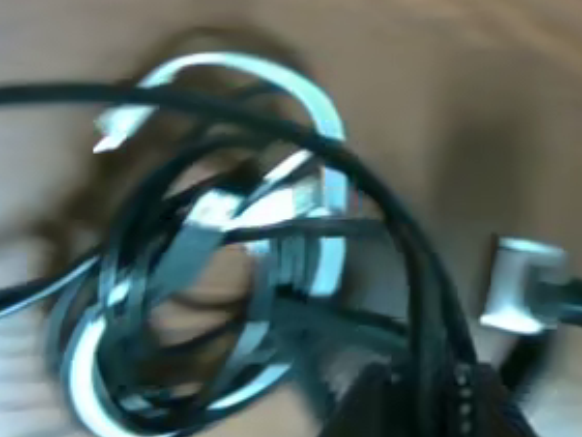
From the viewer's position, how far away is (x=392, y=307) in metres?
0.360

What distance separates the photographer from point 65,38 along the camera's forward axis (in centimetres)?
22.9

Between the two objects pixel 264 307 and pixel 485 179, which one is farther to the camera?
pixel 485 179

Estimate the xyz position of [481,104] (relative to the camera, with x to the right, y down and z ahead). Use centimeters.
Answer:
(10.2, -6.1, 34.6)

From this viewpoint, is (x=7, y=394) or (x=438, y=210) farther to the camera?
(x=438, y=210)

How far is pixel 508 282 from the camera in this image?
0.276 meters

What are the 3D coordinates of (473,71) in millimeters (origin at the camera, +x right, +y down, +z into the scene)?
(94, -76, 335)

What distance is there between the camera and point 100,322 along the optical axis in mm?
252

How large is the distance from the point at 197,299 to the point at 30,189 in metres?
0.081

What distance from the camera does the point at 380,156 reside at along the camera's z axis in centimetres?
31.9

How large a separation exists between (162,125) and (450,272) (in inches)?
7.59

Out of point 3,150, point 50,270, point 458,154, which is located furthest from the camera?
point 458,154

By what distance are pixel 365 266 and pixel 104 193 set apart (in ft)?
0.446

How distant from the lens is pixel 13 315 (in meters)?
0.253

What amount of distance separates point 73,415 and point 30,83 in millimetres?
123

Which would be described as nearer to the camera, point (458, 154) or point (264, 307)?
point (264, 307)

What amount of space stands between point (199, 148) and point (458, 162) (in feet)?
0.506

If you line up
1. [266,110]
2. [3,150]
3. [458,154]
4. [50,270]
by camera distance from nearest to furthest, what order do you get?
[3,150], [50,270], [266,110], [458,154]

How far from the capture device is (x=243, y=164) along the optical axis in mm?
266

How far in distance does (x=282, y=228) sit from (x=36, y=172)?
0.289 ft

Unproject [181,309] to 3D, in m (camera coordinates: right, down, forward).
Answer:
(-0.042, 0.036, 0.288)

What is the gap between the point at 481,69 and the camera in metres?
0.337

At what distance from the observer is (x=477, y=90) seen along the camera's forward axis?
1.120ft
